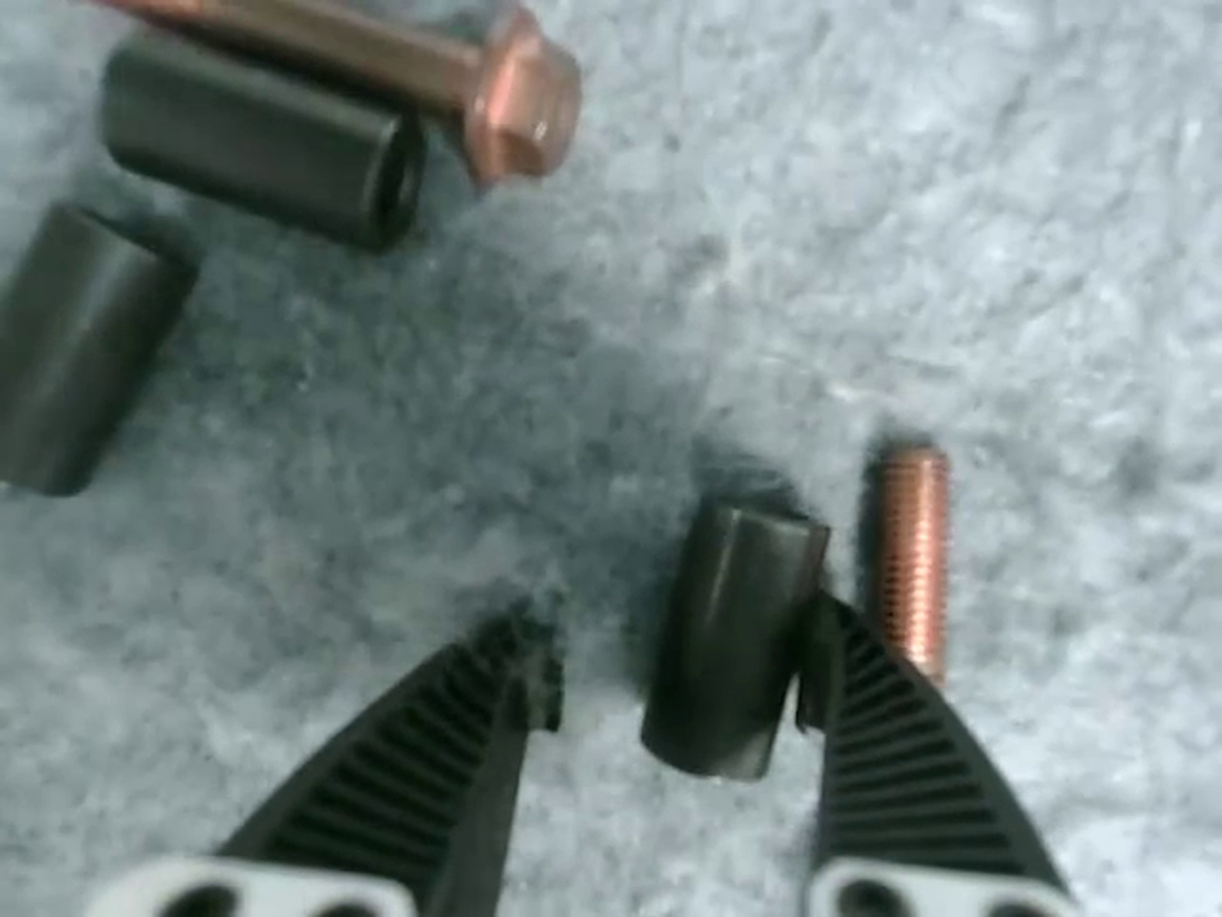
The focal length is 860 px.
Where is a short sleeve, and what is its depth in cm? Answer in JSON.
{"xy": [736, 640], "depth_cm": 10.4}
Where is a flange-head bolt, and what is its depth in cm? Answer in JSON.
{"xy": [516, 96], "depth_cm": 10.0}
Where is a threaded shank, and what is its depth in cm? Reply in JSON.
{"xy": [913, 554], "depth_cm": 11.4}
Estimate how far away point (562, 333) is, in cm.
11.6
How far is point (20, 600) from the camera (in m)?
0.12
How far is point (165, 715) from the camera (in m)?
0.12
